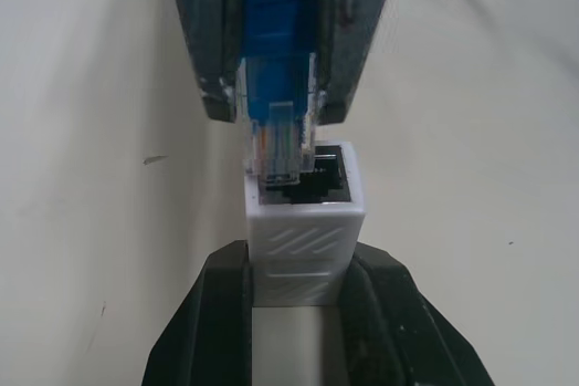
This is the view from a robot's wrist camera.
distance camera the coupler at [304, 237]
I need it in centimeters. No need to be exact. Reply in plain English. In this image, the depth of the coupler at [304, 237] is roughly 8 cm.
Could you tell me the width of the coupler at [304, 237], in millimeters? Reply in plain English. To fit around the coupler at [304, 237], the fingers should spread 20 mm.
